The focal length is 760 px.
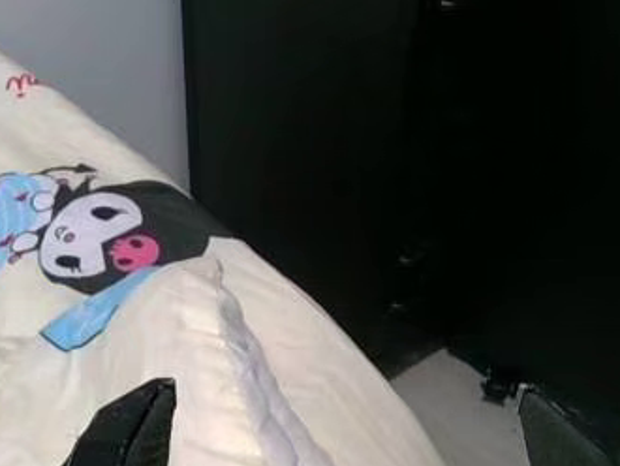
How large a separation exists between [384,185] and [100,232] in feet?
1.386

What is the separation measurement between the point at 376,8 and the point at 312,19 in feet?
0.338

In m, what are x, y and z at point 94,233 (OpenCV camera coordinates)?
(-0.168, 0.001, 0.597)

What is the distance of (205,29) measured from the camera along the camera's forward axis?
3.671 feet

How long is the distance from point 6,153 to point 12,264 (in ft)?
0.537

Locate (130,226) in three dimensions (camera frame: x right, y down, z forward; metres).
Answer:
(-0.142, -0.005, 0.607)

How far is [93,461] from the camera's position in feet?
0.270

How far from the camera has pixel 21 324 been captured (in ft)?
1.704

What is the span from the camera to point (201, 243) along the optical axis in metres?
0.597

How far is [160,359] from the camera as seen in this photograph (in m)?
0.396

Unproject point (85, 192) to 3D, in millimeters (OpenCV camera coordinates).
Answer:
(-188, -33, 641)

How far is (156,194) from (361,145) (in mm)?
365

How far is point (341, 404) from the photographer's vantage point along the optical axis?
483 millimetres

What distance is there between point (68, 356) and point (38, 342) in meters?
0.030

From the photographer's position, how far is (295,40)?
3.182ft

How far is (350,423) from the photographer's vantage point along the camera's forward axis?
18.68 inches

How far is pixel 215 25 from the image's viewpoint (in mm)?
1095
